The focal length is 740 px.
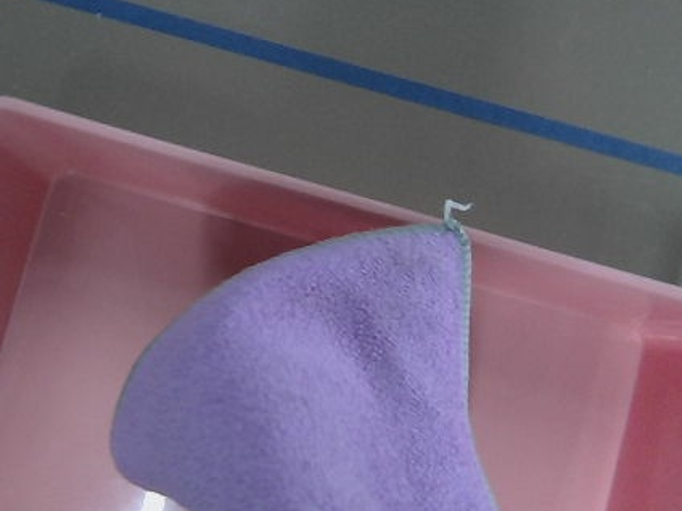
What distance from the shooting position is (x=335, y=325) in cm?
21.6

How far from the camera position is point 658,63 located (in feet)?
1.285

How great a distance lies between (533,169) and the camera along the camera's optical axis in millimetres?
379

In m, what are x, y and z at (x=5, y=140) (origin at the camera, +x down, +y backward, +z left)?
(-0.042, -0.265, 0.123)

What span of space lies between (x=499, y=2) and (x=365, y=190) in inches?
4.62

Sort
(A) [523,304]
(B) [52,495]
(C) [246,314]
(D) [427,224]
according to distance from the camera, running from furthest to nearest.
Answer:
(A) [523,304] → (B) [52,495] → (D) [427,224] → (C) [246,314]

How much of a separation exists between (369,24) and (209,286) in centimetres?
15.1

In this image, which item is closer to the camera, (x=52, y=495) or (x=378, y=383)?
(x=378, y=383)

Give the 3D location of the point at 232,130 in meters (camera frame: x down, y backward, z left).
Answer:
(-0.060, -0.355, 0.052)

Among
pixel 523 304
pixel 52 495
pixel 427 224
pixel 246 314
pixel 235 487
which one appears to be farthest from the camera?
pixel 523 304

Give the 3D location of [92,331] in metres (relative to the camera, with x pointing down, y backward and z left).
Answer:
(0.035, -0.337, 0.115)

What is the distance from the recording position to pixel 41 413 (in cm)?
33.2

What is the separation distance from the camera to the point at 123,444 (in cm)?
20.9

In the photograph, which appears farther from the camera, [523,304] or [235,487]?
[523,304]

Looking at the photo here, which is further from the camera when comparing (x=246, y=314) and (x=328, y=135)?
(x=328, y=135)

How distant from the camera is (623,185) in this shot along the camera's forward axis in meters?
0.387

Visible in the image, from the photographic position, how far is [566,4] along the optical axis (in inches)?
15.14

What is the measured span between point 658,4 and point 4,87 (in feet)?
1.080

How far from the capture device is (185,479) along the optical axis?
0.632 ft

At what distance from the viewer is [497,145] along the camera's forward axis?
14.83 inches

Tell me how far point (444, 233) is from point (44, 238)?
0.195m

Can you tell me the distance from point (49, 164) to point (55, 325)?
0.243ft

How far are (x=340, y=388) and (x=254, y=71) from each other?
20.1cm
